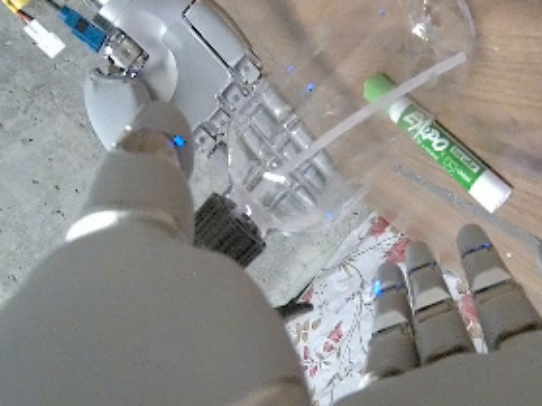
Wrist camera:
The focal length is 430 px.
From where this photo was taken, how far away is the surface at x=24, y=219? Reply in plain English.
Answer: About 81.1 centimetres.
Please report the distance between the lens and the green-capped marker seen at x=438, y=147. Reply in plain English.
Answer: Its depth is about 26.3 centimetres.
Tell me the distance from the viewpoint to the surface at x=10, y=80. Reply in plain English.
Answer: Looks like 75.1 centimetres.
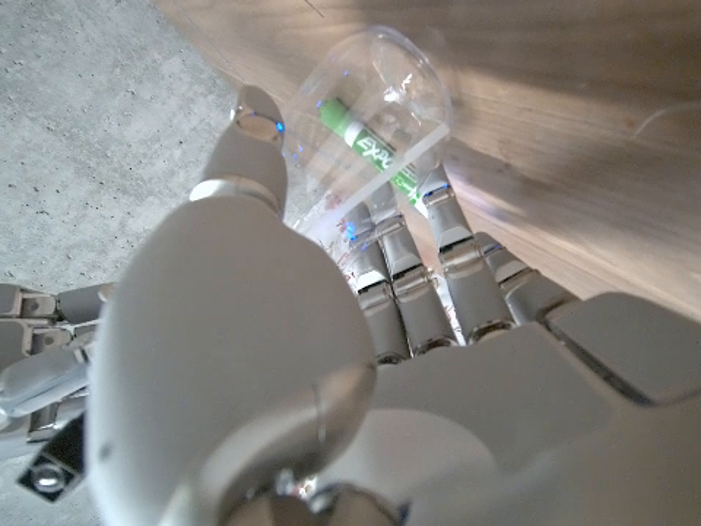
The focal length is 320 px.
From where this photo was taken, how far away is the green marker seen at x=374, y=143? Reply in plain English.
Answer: About 13.8 centimetres.
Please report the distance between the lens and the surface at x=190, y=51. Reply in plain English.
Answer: Its depth is about 64.0 centimetres.
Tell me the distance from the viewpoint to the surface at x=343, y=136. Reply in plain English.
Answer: Looks like 14.5 centimetres.
